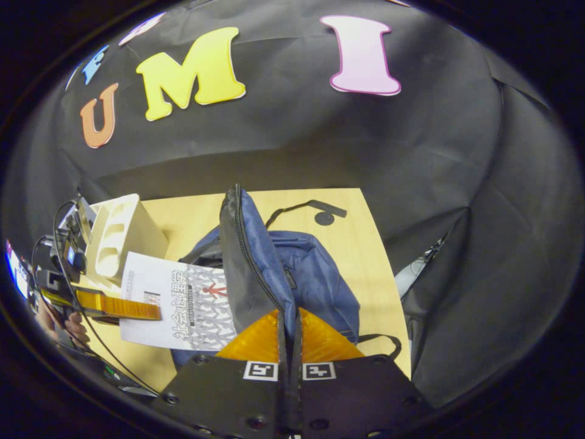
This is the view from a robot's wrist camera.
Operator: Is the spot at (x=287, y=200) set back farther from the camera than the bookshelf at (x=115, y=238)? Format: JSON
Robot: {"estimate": true}
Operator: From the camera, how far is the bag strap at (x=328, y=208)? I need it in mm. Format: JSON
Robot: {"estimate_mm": 576}
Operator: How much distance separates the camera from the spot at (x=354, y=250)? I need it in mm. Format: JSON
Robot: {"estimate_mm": 468}
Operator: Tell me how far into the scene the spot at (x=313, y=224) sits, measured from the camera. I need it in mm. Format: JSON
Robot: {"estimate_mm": 540}
